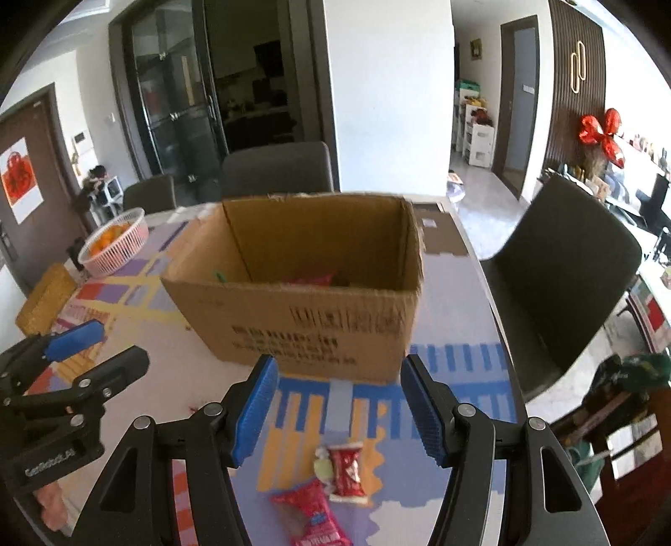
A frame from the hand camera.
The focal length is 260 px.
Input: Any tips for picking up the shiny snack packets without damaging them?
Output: Grip gently by the edge, don't squeeze.
Input: Find the depth of the spot at pixel 407,311. Answer in cm. Format: JSON
Output: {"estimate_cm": 17}
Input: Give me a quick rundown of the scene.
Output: An open cardboard box sits on a dining table with a colorful patterned cover, with a few small wrapped snacks in front of it. A basket of orange fruit is off to the left and dark chairs stand around the table. Black gripper jaws with blue pads reach in from the bottom of the frame.
Input: farther from camera: the spot at pixel 467,425 or the box @ 306,311? Format: JSON
Output: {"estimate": "box @ 306,311"}
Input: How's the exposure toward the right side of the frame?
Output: Very bright, partly blown out.
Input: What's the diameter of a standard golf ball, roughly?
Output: A standard golf ball is about 43 mm in diameter.
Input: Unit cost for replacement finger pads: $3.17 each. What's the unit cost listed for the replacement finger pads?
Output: The replacement finger pads are listed at $3.17 each.
